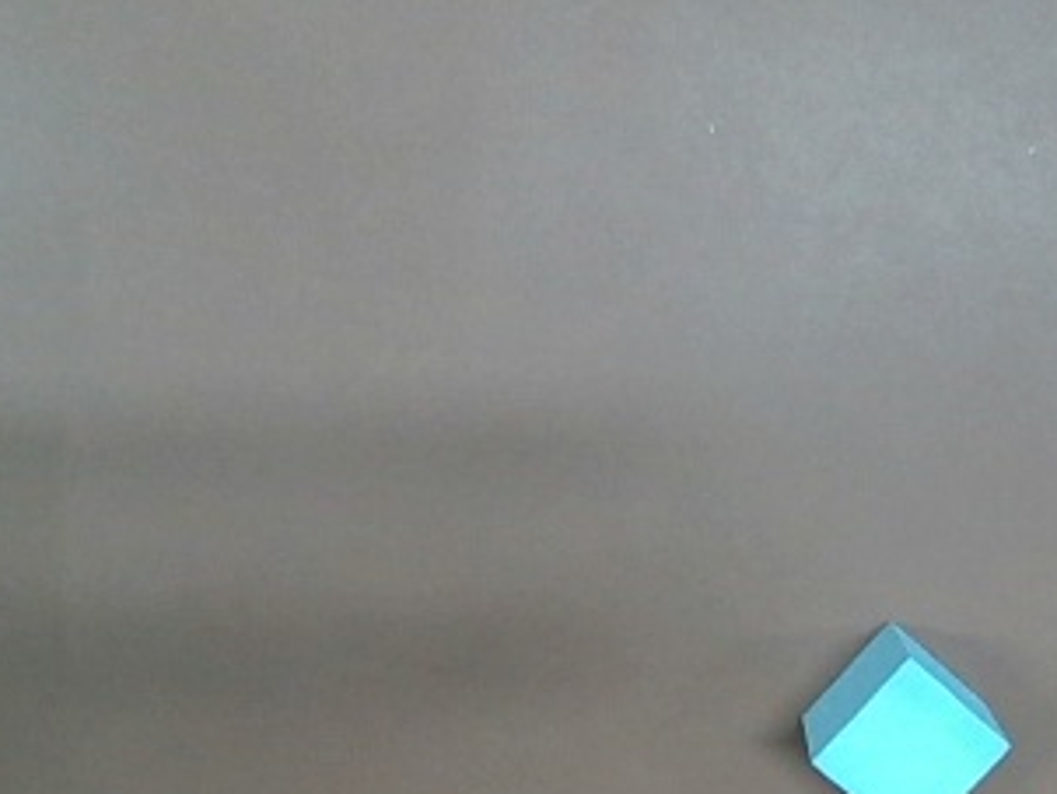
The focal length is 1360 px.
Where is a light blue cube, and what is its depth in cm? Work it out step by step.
Location: (901, 732)
Edges: (849, 793), (954, 680)
Apparent span = sqrt((954 - 849)**2 + (793 - 680)**2) = 154 px
Real span ~ 6.4 cm
Distance from the camera = focal length * real span / apparent span = 1360 * 6.4 / 154 = 56.5 cm
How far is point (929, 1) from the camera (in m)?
0.570
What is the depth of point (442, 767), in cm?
61.8
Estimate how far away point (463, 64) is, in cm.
57.0
